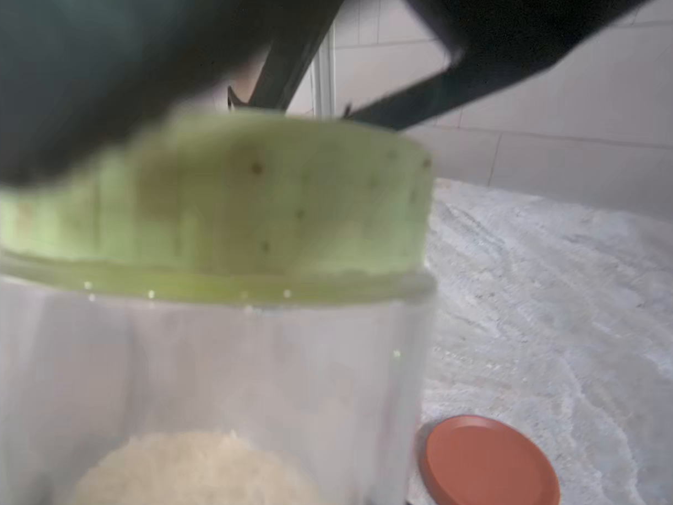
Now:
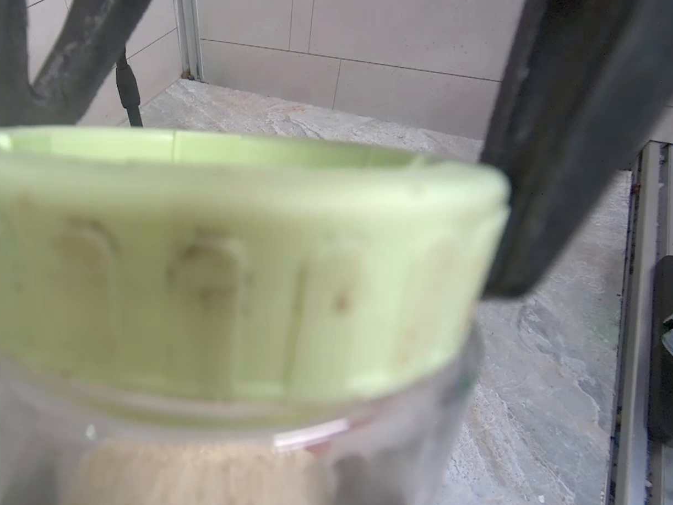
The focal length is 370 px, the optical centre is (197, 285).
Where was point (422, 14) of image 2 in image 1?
[619, 81]
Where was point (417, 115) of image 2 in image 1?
[614, 195]
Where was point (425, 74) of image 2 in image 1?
[626, 148]
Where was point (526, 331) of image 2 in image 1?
out of view
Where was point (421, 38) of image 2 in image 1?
[618, 108]
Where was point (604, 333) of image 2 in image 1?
out of view
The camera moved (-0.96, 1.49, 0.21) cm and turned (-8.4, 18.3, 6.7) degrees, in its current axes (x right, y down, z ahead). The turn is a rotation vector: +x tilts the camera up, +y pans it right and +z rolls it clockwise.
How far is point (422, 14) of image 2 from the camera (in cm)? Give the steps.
Same point in image 1: (619, 81)
Lens distortion: small, but non-square pixels can throw off triangulation
Estimated depth: about 54.5 cm
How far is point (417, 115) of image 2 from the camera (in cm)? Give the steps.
Same point in image 1: (614, 195)
Lens distortion: small, but non-square pixels can throw off triangulation
Estimated depth: about 63.1 cm
